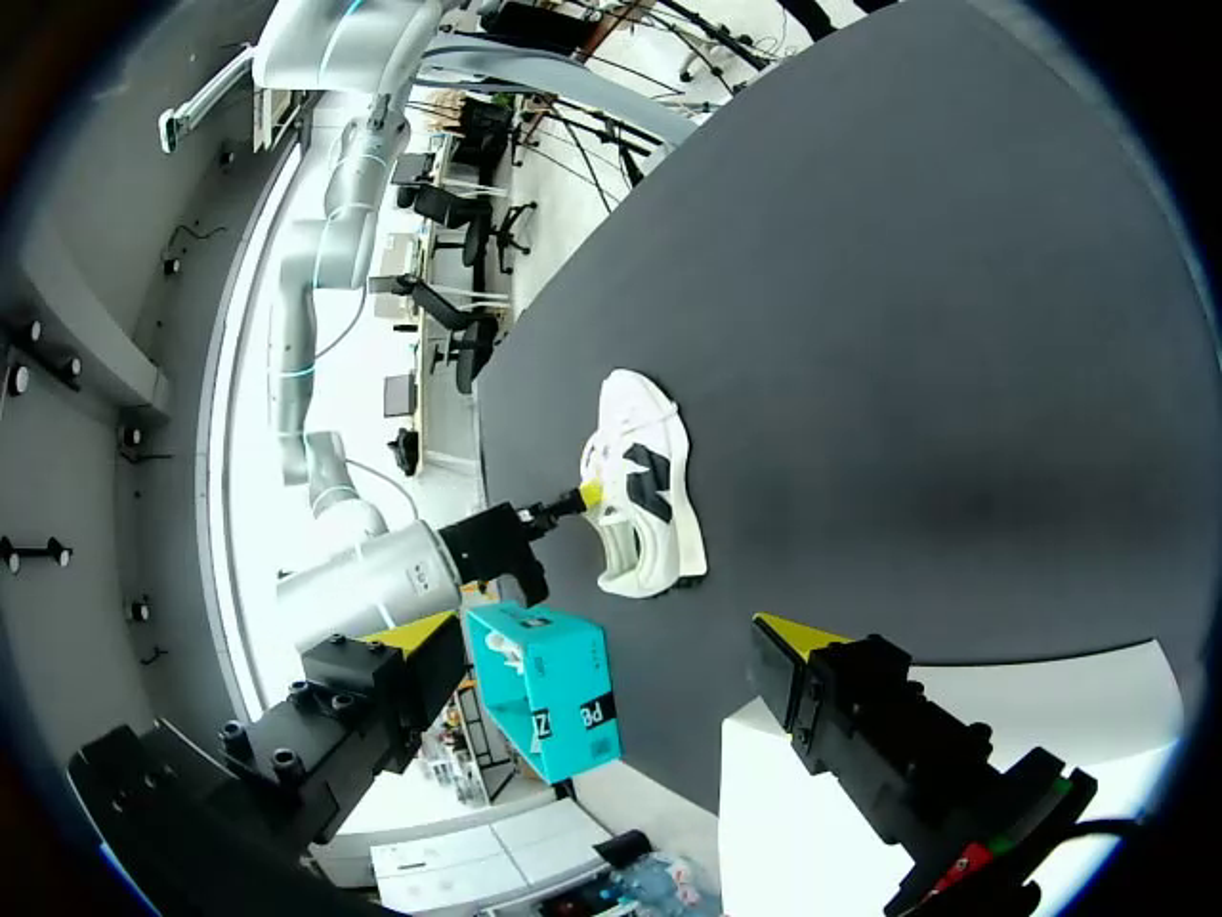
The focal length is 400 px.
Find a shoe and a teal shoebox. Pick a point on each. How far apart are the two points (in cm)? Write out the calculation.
Shoe: at (642, 516), depth ≈ 43.8 cm
Teal shoebox: at (554, 707), depth ≈ 58.7 cm
Offset across the image ≈ 37.0 cm
Depth offset = 58.7 − 43.8 = 14.9 cm
Total distance = √(offset across the image² + depth offset²) = √(37.0² + 14.9²) = 39.9 cm
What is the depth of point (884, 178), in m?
0.23
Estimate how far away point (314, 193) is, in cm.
266.5
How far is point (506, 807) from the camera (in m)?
2.45
